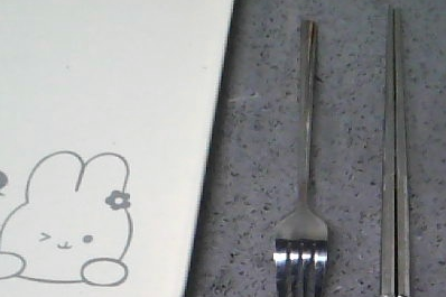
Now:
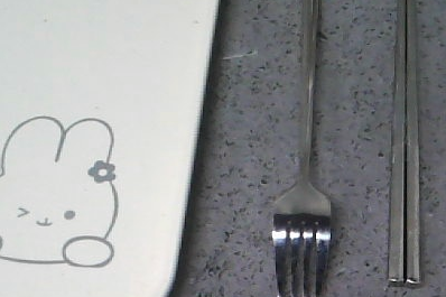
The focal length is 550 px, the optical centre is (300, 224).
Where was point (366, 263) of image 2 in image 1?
[361, 282]
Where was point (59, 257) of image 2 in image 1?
[78, 277]
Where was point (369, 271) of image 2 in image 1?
[363, 289]
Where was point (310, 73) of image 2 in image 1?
[308, 112]
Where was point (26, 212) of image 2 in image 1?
[47, 236]
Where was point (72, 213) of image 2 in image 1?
[90, 237]
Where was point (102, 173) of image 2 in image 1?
[118, 201]
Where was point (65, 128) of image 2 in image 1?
[85, 161]
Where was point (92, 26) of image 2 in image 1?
[110, 71]
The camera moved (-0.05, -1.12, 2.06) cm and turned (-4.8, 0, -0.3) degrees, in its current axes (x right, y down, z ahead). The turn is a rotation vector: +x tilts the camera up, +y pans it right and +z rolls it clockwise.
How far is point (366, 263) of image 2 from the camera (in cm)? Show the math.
In image 1: (361, 282)
Lens distortion: small
With the camera's turn undone = (361, 282) rotated by (4.8, 0, 0.3) degrees = (360, 236)
Disparity in y = 236 − 263 = -27 px
Pixels from centre = 236 − 224 = 12 px
Depth = (focal length × move down − pixels from centre × move ahead) ÷ disparity = (550 × (-1.12) − 12 × 2.06) ÷ (-27) = (-616 − 24.72) ÷ (-27) = -640.72 ÷ (-27) = 23.7 cm
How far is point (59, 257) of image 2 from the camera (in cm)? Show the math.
In image 1: (78, 277)
Lens distortion: small
With the camera's turn undone = (78, 277) rotated by (4.8, 0, 0.3) degrees = (79, 230)
Disparity in y = 230 − 257 = -27 px
Pixels from centre = 230 − 224 = 6 px
Depth = (focal length × move down − pixels from centre × move ahead) ÷ disparity = (550 × (-1.12) − 6 × 2.06) ÷ (-27) = (-616 − 12.36) ÷ (-27) = -628.36 ÷ (-27) = 23.3 cm
